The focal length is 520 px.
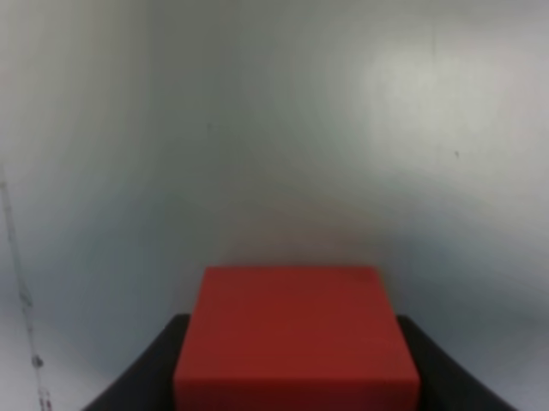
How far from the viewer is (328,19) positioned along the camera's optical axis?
0.373 feet

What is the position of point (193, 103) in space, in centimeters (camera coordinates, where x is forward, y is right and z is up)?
(12.4, -1.9, 2.4)

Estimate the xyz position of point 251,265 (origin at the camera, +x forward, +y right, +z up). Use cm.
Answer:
(13.8, -0.6, -1.6)

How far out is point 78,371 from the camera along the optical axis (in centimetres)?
15.8

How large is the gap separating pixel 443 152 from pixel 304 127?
0.03 metres

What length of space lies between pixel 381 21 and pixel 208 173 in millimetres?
53

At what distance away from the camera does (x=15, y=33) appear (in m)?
0.12

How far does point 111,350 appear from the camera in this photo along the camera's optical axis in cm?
15.4

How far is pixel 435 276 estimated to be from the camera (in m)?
0.13

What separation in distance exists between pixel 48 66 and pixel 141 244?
1.95 inches

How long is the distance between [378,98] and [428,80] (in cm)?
1.1

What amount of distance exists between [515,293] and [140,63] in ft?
0.35

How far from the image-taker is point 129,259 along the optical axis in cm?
14.2

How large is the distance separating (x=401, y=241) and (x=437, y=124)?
0.03m

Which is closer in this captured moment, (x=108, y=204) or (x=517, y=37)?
(x=517, y=37)

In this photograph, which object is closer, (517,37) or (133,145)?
(517,37)

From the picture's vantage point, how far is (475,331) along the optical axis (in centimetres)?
13.6

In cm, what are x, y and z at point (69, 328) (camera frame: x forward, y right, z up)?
(15.3, -5.9, -3.7)

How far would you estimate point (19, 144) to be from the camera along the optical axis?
0.13 m

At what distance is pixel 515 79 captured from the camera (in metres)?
0.11
